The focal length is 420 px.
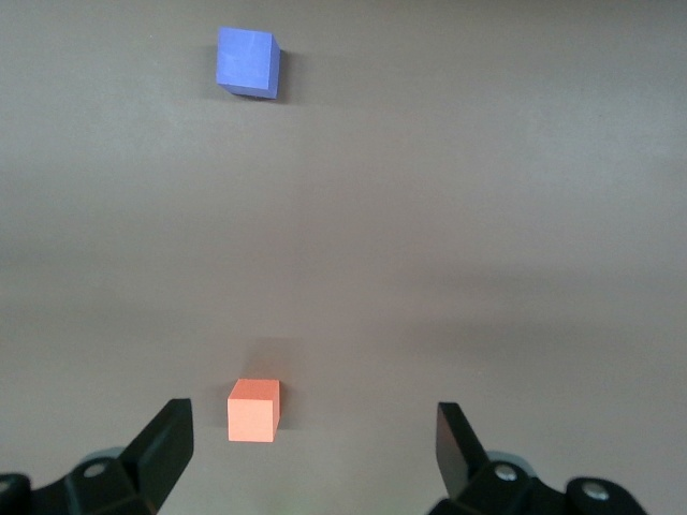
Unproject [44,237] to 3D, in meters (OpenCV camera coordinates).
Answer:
(-0.412, -0.029, 0.562)

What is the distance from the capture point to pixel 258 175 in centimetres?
54.9

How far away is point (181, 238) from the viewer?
1.855 feet

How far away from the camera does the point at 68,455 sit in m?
0.630

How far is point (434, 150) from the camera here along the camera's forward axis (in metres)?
0.546

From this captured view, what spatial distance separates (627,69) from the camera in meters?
0.529

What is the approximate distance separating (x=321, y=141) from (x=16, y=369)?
1.807 feet

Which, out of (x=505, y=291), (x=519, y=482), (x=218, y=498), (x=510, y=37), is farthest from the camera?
(x=218, y=498)

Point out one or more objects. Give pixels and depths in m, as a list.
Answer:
- orange block [254,411]: 0.556 m
- table [311,450]: 0.635 m

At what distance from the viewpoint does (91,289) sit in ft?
1.896

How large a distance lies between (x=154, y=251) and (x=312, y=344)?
25.6 cm

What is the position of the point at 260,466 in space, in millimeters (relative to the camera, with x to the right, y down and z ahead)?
(-133, 321, 640)

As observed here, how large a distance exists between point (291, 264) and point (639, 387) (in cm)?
55.1

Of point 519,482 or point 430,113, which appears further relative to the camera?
point 430,113

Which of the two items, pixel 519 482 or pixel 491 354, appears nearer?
pixel 519 482

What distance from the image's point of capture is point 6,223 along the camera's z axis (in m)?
0.557

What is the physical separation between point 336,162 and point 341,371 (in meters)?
0.299

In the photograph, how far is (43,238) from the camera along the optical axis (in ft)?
1.844
